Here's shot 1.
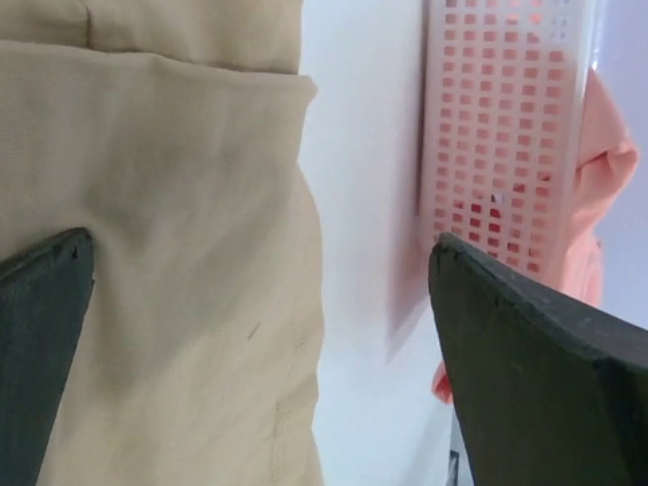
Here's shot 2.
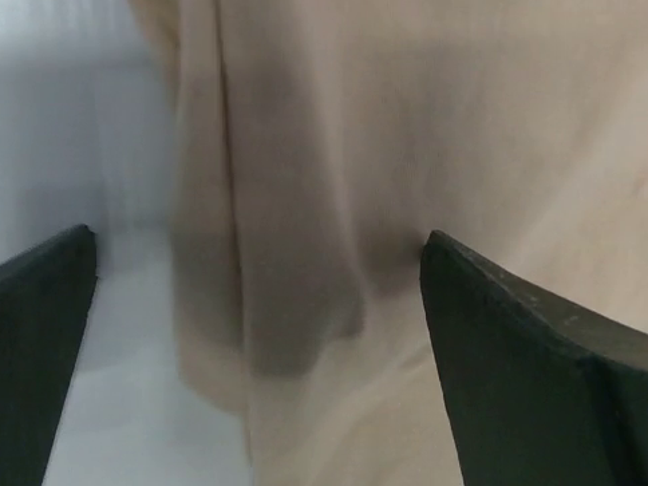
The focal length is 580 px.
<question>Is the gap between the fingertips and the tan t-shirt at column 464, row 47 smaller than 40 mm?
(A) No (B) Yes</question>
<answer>(A)</answer>
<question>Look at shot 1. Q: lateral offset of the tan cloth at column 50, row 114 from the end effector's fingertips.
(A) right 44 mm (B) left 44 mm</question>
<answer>(B)</answer>
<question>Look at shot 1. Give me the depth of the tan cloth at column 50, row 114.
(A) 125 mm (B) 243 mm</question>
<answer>(A)</answer>
